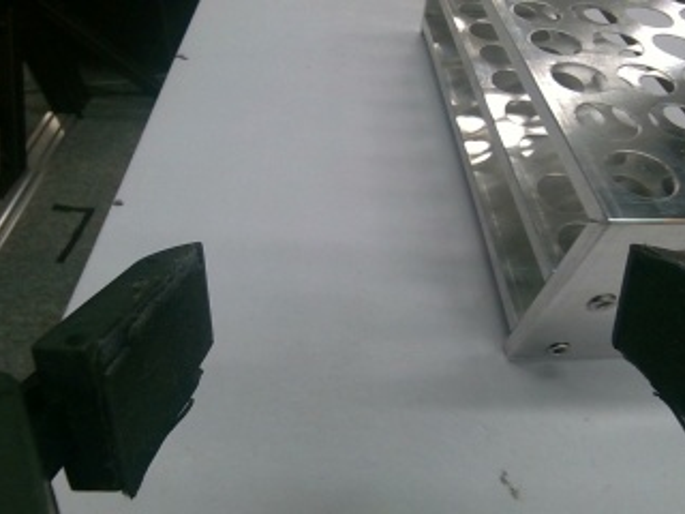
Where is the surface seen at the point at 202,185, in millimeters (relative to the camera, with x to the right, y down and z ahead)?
(-64, -33, 218)

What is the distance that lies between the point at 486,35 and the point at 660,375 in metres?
0.18

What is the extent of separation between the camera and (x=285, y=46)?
299 millimetres

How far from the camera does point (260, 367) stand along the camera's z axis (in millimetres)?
162

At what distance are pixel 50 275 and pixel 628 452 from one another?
1072 mm

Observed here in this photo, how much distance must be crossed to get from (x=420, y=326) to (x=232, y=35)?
0.781 feet

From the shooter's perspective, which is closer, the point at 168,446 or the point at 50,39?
the point at 168,446

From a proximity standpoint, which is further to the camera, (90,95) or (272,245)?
(90,95)

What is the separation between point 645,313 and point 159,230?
0.18m

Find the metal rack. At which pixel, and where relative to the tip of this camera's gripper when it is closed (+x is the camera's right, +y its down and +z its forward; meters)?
(658,129), offset (0.078, -0.045, 0.019)

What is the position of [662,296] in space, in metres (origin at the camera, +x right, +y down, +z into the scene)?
(0.058, 0.007, 0.081)

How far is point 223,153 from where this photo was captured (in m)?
0.23

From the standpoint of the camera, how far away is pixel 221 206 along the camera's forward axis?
0.688ft

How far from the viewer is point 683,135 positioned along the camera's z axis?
0.13 meters

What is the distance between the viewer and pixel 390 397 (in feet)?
0.51

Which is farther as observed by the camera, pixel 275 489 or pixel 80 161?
pixel 80 161

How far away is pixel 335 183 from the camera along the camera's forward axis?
0.22m

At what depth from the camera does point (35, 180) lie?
1.13m
